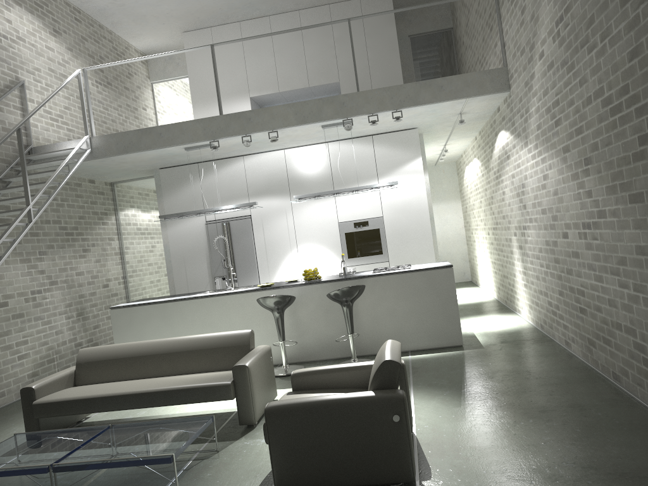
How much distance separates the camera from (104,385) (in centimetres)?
515

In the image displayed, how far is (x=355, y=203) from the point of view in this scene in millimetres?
8714

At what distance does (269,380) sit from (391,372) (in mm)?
2115

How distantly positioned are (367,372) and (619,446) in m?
1.62

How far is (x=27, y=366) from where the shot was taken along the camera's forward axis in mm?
7221

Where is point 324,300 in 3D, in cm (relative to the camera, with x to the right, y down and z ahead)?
(1, 71, 689)

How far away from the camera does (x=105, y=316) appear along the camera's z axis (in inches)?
363

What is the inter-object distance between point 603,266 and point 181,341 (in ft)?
12.5

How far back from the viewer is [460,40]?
1054cm

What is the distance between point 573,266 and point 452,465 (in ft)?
8.85

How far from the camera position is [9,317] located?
7.02 metres

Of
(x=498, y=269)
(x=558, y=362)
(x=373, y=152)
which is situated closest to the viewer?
(x=558, y=362)

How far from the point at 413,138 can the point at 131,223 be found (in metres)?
5.12

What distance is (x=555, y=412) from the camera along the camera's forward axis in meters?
4.07

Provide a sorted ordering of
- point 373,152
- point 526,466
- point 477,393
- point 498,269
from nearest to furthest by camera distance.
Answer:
point 526,466 → point 477,393 → point 373,152 → point 498,269

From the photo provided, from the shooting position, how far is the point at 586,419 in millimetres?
3865

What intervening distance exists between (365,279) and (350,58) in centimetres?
564

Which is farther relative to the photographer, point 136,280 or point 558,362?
point 136,280

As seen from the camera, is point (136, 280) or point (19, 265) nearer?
point (19, 265)

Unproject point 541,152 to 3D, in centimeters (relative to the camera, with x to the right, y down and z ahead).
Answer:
(228, -94, 588)

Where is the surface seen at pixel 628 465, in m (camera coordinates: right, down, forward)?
(1.69, 1.23, 3.11)

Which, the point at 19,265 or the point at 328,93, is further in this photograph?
the point at 328,93

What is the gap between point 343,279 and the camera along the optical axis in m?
6.86
